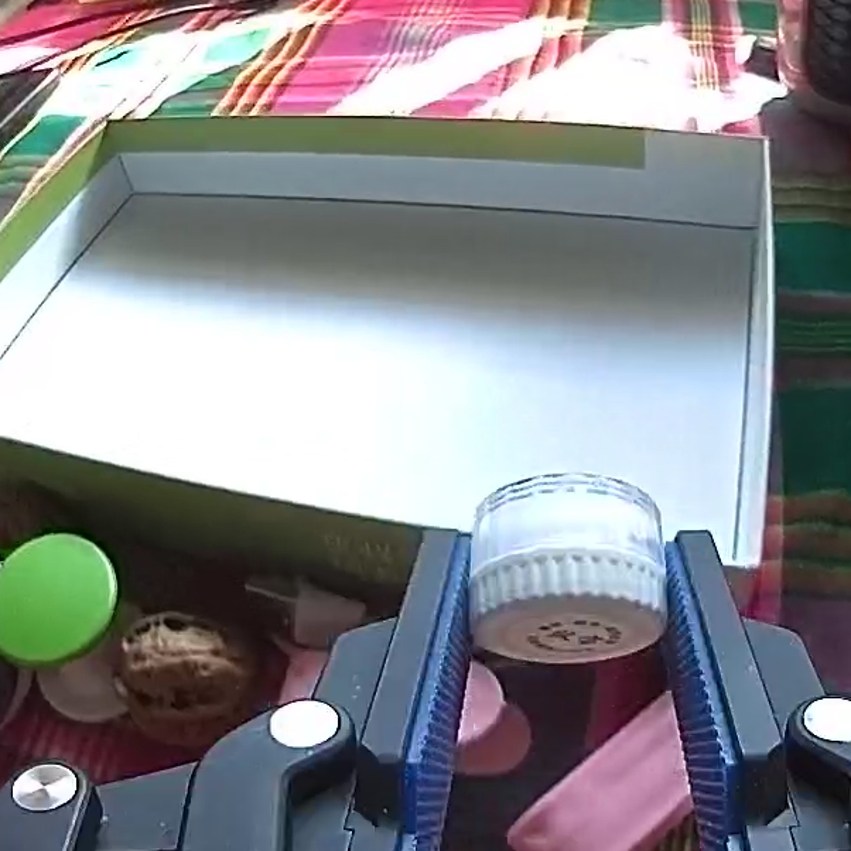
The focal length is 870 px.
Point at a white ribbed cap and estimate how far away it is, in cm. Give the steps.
Location: (567, 553)
Edge pixels: (470, 568), (663, 568)
Size in the image = 663 - 470 = 193 px
Real size ≈ 2.5 cm
Depth = focal length * real size / size in the image = 870 * 2.5 / 193 = 11.3 cm
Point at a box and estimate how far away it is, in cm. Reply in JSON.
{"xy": [293, 342], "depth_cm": 24.7}
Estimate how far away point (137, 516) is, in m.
0.186
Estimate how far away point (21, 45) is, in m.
0.459
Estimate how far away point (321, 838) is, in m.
0.067
